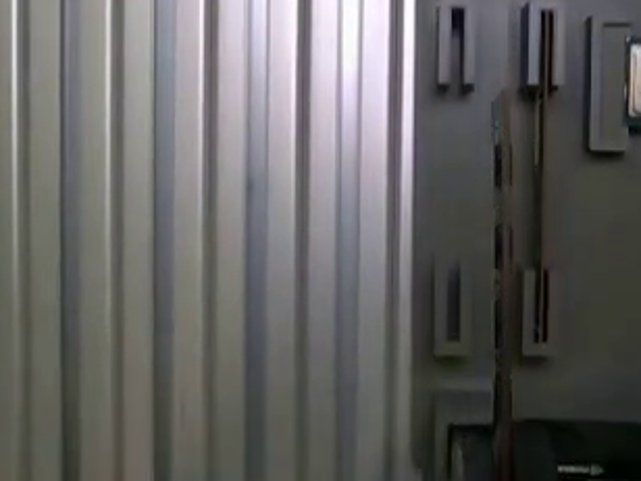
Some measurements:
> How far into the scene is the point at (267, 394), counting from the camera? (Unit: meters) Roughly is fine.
approximately 0.37 metres
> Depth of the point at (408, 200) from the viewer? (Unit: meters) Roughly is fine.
approximately 0.35 metres
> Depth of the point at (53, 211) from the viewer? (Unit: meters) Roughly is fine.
approximately 0.37 metres
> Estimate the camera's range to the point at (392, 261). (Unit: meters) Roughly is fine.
approximately 0.36 metres
